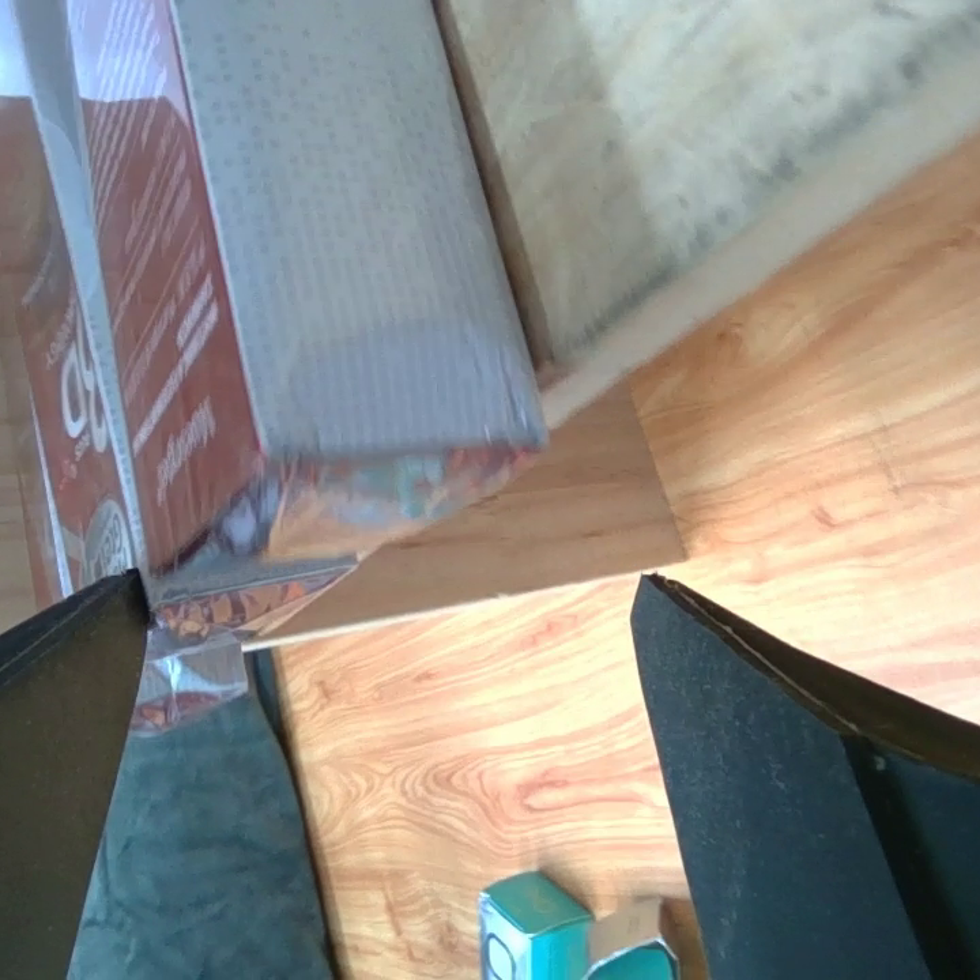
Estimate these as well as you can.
### Question for the scene: gripper goes 1 centimeter ahead in its facing direction — is the teal box seen at (532, 916) still beyond it? True or false?
true

